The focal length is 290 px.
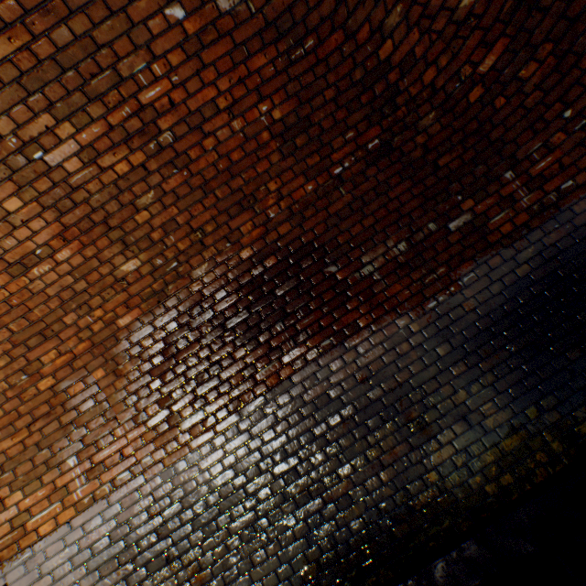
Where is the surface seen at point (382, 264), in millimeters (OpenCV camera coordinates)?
(819, -265, 2688)

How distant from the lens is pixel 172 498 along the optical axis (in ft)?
8.39

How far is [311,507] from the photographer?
240 centimetres

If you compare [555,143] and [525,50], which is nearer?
[525,50]

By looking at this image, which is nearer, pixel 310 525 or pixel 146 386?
pixel 310 525

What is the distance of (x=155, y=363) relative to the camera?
2.74 metres

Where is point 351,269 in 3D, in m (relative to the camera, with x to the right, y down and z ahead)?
(0.54, -0.22, 2.70)

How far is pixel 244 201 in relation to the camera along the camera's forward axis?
2.64 metres

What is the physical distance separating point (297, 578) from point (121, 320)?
102 inches

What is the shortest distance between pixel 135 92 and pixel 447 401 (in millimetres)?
3362

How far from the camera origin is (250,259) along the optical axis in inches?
107

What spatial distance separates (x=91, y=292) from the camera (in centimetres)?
263

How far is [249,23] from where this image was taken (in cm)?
212

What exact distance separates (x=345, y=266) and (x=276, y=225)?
0.75 m

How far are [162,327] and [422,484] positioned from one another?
102 inches

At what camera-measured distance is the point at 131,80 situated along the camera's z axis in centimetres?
205

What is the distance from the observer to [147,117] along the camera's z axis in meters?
2.21

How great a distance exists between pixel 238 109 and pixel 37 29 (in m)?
1.25

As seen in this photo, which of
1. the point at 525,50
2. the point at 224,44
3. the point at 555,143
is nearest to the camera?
the point at 224,44

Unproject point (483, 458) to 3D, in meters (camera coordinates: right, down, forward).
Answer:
(1.50, 1.30, 2.30)

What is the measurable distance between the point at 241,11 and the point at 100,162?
1498mm

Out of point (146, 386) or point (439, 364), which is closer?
point (439, 364)

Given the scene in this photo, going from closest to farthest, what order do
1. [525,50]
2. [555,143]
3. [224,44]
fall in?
[224,44] → [525,50] → [555,143]
